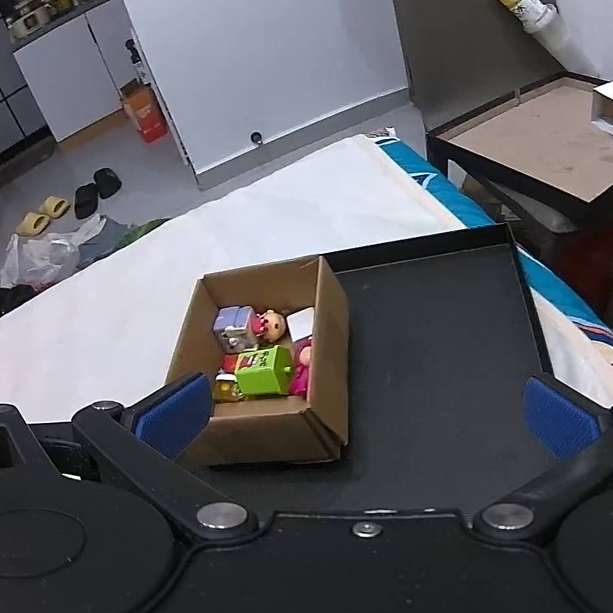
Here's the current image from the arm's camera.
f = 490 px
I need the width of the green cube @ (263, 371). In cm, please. Around 6.1 cm
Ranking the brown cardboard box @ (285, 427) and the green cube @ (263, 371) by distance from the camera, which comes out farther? The green cube
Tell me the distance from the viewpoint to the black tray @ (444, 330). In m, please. Around 0.536 m
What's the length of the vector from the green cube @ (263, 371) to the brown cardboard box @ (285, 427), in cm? Around 10.2 cm
